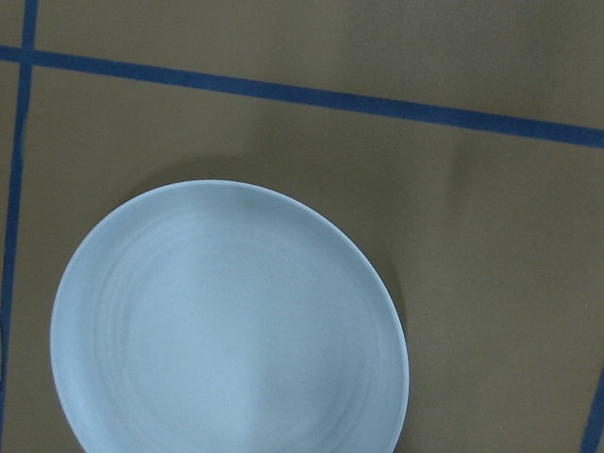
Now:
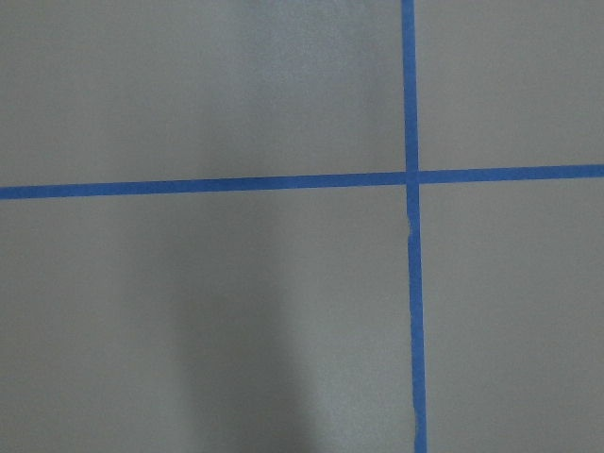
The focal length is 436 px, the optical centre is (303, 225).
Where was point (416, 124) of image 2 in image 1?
out of view
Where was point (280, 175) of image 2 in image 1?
[479, 109]
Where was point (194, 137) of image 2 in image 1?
[374, 36]
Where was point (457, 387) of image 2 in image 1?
out of view
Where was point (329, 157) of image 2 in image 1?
[556, 97]
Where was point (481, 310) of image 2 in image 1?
out of view
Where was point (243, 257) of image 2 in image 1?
[402, 208]
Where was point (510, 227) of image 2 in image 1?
out of view
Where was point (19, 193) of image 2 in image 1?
[142, 73]
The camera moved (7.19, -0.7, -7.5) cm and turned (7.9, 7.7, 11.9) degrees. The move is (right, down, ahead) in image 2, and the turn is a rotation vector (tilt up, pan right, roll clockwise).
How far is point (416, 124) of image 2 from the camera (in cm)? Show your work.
In image 1: out of view, so can't triangulate
Estimated depth ≈ 34.1 cm
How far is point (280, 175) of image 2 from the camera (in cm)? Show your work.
In image 1: (479, 109)
Lens distortion: small
With the camera's turn undone = (479, 109) rotated by (-7.9, -7.7, -11.9) degrees = (391, 149)
Shift in x = 391 − 280 = 111 px
Pixels from centre = 391 − 303 = 88 px
Depth = (focal length × move right − pixels from centre × move ahead) / shift = (436 × 7.19 − 88 × (-7.5)) / 111 = (3134.84 − (-660)) / 111 = 3794.84 / 111 = 34.2 cm
